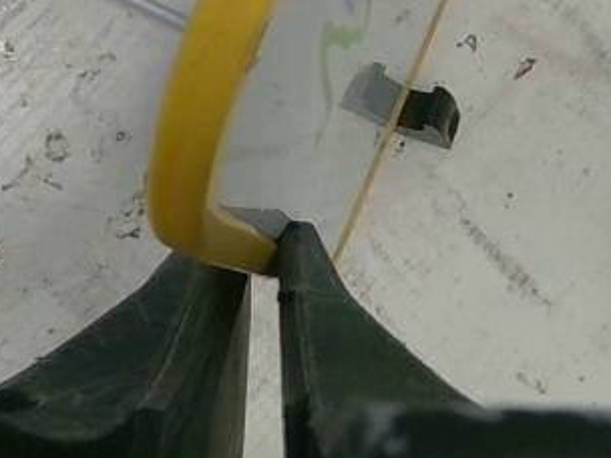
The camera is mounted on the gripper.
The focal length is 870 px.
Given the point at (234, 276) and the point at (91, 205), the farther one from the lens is the point at (91, 205).
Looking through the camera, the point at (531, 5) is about 0.313 meters away.
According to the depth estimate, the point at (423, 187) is 0.305 meters from the camera.
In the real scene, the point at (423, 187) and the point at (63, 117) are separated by 0.124 meters, point to point.
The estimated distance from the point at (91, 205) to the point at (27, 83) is 0.042 meters.
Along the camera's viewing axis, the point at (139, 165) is 0.273 meters out.
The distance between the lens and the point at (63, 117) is 0.265 meters.
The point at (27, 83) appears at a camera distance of 0.261 meters.
